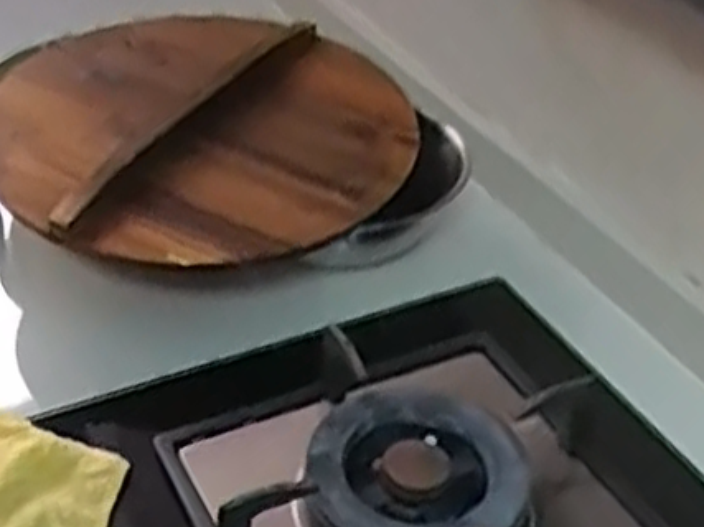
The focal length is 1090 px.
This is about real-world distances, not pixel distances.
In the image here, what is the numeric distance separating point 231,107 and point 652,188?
32.0 centimetres

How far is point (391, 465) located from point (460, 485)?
40 mm

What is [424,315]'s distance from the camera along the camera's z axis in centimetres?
80.5

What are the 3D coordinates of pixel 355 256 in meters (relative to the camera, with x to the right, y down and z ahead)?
(0.002, -0.006, 0.859)

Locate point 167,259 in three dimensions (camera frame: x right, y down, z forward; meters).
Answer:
(-0.123, -0.003, 0.718)

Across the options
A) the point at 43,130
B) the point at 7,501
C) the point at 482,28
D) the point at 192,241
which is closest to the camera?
the point at 7,501

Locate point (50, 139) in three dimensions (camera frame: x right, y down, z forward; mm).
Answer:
(-233, -96, 828)

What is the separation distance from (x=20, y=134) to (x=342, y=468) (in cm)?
37.7

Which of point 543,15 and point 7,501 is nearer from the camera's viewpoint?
point 7,501

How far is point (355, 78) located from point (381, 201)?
149 mm

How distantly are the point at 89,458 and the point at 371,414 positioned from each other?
0.177 m

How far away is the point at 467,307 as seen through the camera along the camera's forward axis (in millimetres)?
812

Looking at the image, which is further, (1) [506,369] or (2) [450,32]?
(2) [450,32]

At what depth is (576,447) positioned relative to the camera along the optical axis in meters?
0.677

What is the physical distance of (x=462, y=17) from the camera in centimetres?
93.8

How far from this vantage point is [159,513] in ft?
4.912

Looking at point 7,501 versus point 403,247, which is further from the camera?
point 403,247

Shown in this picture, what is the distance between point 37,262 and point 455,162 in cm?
36.8

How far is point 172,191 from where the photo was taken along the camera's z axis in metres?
0.766

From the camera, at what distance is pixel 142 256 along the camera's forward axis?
0.722 metres

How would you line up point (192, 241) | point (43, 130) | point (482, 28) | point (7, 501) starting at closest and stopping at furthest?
point (7, 501) → point (192, 241) → point (43, 130) → point (482, 28)

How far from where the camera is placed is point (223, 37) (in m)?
0.912

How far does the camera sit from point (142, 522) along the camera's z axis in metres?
1.504
